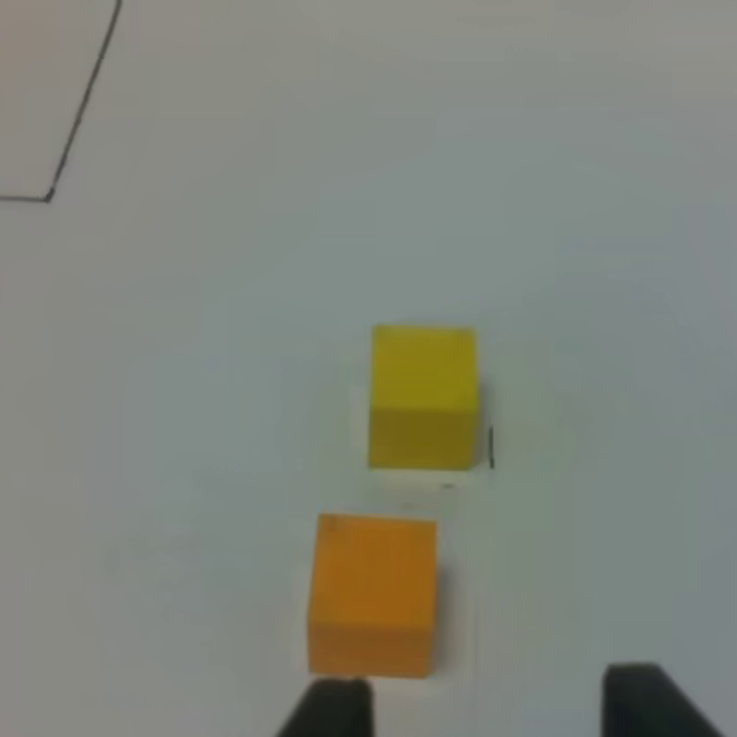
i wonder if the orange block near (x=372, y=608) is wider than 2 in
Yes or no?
No.
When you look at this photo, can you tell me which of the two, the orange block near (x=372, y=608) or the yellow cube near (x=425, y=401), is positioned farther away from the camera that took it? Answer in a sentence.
Of the pair the orange block near (x=372, y=608) and the yellow cube near (x=425, y=401), the one farther out is the yellow cube.
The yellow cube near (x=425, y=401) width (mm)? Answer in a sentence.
Edge to edge, the yellow cube near (x=425, y=401) spans 40 mm.
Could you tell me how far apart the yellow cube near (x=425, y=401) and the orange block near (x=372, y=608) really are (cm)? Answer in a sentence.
The orange block near (x=372, y=608) lies at a distance from the yellow cube near (x=425, y=401) of about 9.0 cm.
